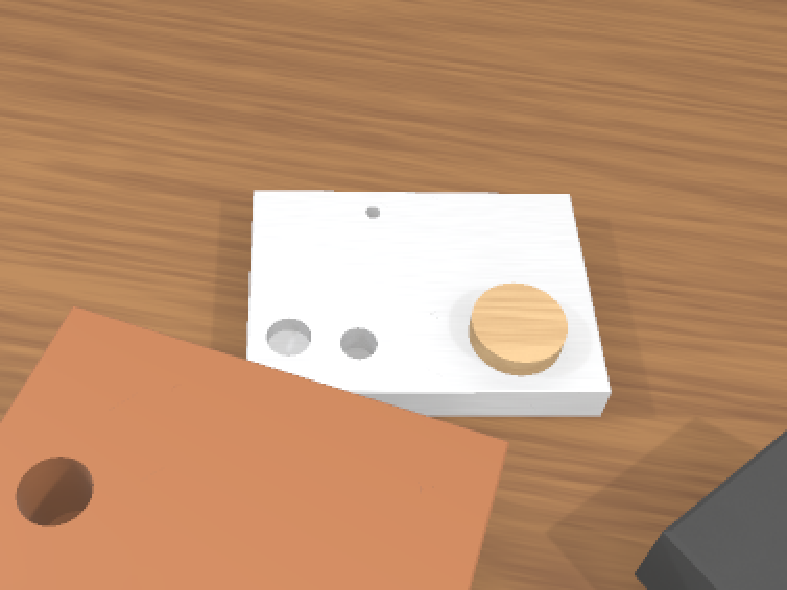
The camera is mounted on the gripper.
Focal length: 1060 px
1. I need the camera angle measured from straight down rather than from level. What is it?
37 degrees
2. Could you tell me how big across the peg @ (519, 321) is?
2.8 centimetres
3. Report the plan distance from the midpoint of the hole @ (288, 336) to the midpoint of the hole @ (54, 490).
8.5 centimetres
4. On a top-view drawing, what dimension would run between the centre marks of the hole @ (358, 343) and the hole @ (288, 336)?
2.0 centimetres
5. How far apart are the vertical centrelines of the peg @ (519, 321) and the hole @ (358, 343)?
4.6 centimetres
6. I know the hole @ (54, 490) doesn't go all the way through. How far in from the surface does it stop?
2.7 centimetres
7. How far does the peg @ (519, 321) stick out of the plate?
0.7 centimetres
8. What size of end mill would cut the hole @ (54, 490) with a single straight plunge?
1.6 centimetres
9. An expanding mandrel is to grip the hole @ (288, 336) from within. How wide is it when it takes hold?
1.3 centimetres
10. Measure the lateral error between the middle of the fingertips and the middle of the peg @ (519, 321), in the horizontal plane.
13.9 centimetres
